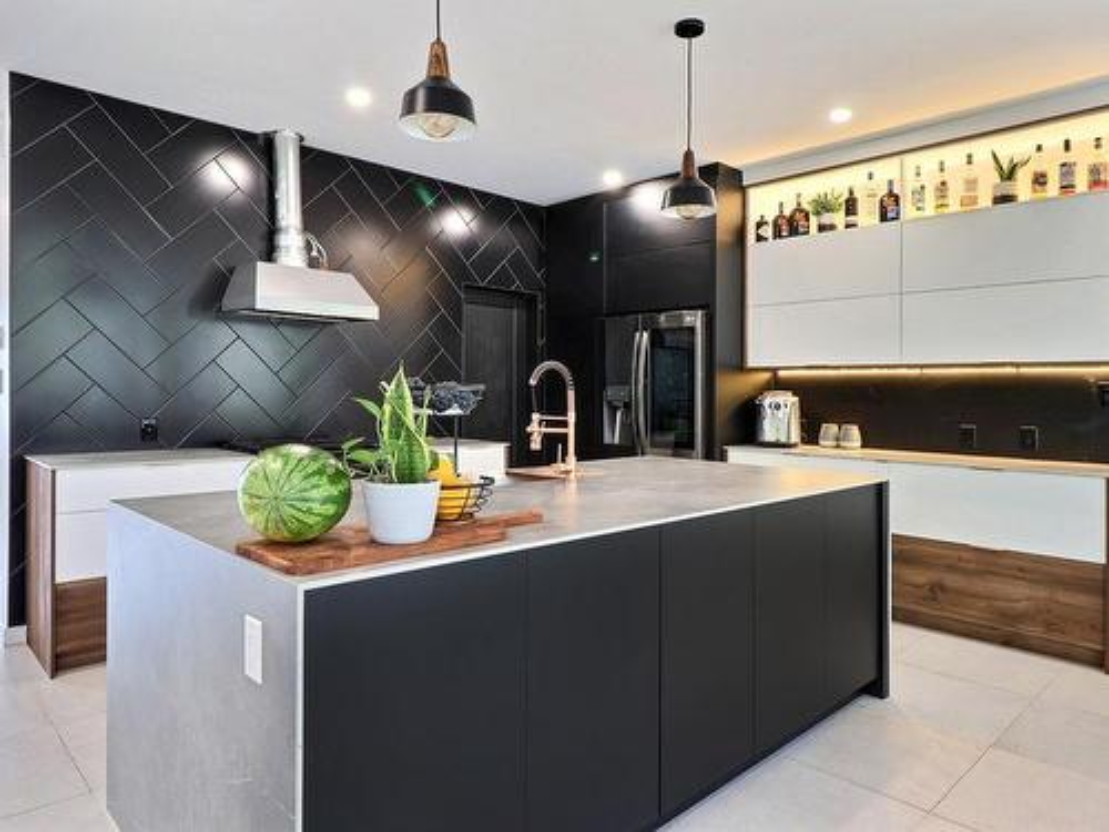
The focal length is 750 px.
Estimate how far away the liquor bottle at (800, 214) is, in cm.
454.3
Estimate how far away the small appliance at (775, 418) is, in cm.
458.2
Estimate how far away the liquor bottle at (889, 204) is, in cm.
411.3
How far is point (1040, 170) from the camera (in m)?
3.68
